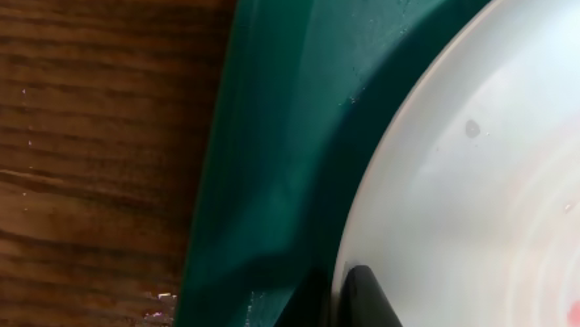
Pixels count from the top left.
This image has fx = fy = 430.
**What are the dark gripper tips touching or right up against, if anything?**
The rim of a white round dish

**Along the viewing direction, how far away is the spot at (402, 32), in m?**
0.096

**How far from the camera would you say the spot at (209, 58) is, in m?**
0.099

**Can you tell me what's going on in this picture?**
A close-up from above shows part of a white round dish over a green tray-like surface beside brown wood, with dark gripper tips at the bottom edge.

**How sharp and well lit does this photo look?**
Slightly soft, with dim, uneven lighting

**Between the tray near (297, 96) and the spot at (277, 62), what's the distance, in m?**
0.009

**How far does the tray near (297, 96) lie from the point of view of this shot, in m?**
0.099

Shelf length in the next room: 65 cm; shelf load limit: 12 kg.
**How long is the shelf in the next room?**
The shelf in the next room is 65 cm long.

